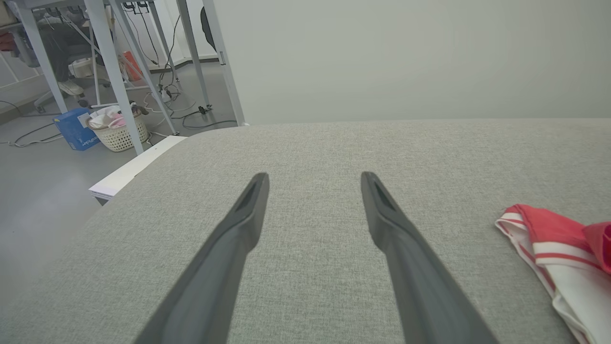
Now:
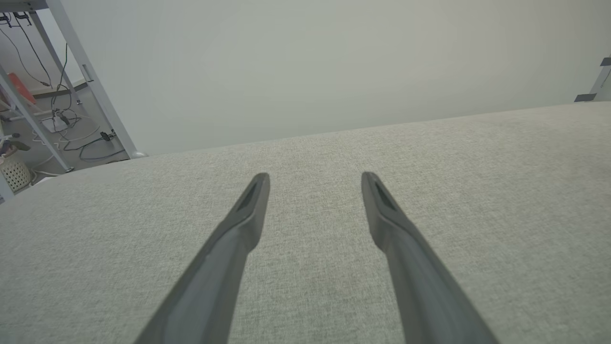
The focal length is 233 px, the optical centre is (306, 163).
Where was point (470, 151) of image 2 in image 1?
[540, 142]
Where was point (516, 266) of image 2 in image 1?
[555, 211]
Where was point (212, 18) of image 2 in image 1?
[324, 19]
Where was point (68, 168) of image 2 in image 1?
[175, 132]
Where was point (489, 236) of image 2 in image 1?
[540, 193]
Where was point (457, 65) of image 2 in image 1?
[545, 68]
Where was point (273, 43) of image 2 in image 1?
[371, 40]
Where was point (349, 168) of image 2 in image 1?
[435, 143]
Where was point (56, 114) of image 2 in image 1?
[163, 88]
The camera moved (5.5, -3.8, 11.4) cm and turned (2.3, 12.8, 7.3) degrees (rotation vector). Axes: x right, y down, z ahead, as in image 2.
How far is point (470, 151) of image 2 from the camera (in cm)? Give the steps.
Same point in image 1: (540, 142)
Lens distortion: too large to triangulate
Depth: about 25.6 cm
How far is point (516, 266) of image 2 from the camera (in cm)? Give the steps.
Same point in image 1: (555, 211)
Lens distortion: too large to triangulate
Depth: about 14.3 cm
